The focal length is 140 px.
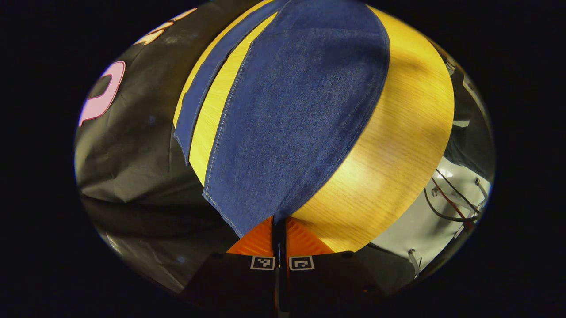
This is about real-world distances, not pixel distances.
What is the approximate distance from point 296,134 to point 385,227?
0.119 m

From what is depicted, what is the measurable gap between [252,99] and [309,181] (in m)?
0.125

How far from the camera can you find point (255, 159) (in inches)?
5.97

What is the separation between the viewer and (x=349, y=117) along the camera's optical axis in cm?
9.2

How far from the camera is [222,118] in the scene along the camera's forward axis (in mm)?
192

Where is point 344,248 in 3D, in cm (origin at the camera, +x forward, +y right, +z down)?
(9.9, 5.7, 9.1)

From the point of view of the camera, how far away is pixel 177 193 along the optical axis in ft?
1.402

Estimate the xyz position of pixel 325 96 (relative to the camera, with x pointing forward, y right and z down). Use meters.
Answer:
(0.101, 0.034, -0.061)

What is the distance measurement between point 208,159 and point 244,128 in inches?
4.81

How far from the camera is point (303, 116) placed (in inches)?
4.54

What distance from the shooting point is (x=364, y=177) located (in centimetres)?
9.1

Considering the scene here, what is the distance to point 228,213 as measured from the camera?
195mm

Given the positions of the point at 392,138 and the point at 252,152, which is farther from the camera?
the point at 252,152

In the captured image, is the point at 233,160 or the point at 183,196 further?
the point at 183,196

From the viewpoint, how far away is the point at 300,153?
0.120 meters

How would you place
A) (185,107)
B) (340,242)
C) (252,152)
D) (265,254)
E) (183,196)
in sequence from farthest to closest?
1. (183,196)
2. (185,107)
3. (252,152)
4. (340,242)
5. (265,254)

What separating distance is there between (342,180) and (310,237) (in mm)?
55

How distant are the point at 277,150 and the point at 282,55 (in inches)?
5.06

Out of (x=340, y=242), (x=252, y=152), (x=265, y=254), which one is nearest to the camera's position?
(x=265, y=254)

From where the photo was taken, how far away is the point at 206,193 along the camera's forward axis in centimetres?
23.9

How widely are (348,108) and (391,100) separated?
3.6 cm

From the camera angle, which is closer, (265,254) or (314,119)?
(265,254)

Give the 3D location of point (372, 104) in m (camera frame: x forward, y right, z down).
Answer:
(0.079, 0.065, -0.048)
